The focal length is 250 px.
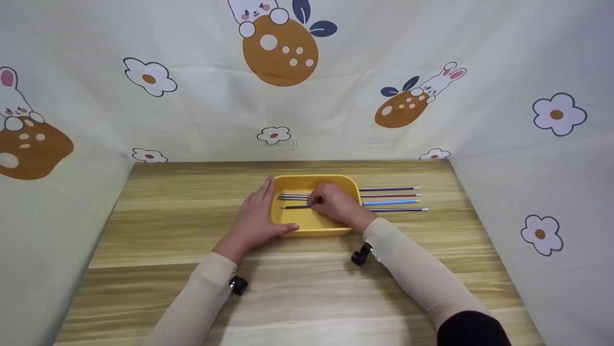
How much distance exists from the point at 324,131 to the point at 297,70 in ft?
0.775

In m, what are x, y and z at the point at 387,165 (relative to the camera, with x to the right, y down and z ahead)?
(0.249, -0.019, 0.814)

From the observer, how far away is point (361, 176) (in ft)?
2.525

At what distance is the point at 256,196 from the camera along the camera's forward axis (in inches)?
24.45

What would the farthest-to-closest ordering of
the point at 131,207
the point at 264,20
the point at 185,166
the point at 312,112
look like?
1. the point at 185,166
2. the point at 131,207
3. the point at 312,112
4. the point at 264,20

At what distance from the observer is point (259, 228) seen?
0.552m

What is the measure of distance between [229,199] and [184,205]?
0.397ft

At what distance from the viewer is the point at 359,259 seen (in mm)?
561

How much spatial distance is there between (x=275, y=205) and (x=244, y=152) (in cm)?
18.1

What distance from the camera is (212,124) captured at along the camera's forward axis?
588 millimetres

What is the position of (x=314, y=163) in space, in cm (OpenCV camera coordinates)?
(1.2, -2.3, 78.5)

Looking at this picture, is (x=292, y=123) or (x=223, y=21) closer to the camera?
(x=223, y=21)

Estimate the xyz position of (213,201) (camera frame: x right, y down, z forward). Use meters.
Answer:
(-0.266, 0.082, 0.686)

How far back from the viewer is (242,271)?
0.591 meters

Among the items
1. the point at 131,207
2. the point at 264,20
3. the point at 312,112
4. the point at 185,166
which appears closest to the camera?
the point at 264,20

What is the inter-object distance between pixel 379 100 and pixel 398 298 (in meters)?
0.453

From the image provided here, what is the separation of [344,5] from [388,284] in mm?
568

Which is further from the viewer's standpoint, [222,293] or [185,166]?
[185,166]

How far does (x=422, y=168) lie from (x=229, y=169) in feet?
2.003

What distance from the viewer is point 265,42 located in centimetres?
41.6

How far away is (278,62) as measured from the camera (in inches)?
17.44

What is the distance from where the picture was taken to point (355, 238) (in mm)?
644

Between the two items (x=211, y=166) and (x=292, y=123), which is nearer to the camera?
(x=292, y=123)
